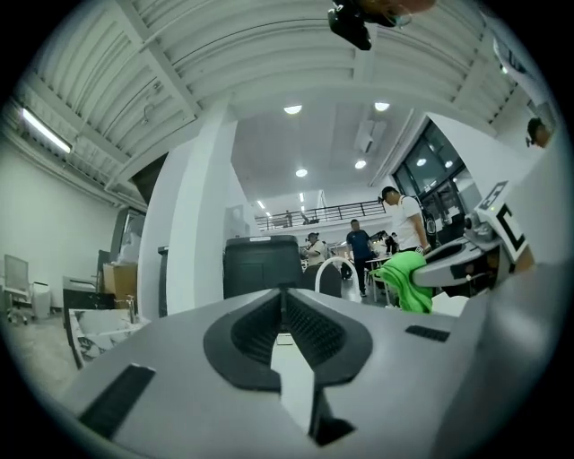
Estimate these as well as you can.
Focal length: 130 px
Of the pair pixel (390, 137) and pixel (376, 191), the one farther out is pixel (376, 191).
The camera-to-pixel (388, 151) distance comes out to 4.31 meters.
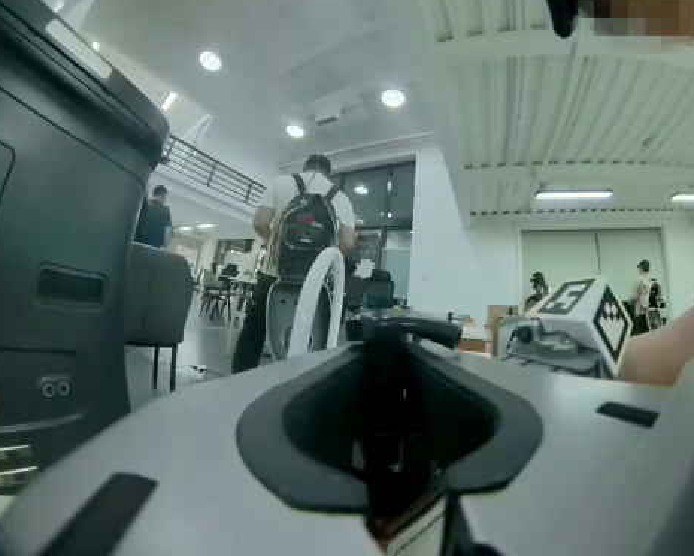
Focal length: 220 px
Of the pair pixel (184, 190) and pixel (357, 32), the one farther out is pixel (184, 190).
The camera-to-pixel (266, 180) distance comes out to 6.33 meters.
